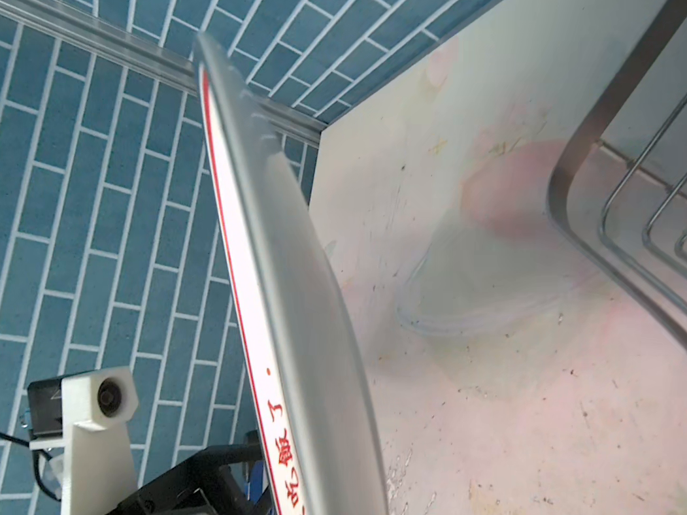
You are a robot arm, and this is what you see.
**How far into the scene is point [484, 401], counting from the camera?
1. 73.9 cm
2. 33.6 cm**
2

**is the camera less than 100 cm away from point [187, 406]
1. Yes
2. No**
1

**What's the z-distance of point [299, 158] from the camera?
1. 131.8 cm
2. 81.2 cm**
2

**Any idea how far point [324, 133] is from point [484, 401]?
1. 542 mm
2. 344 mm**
1

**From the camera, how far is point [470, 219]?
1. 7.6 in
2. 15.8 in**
2

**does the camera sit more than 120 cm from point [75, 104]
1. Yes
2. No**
2

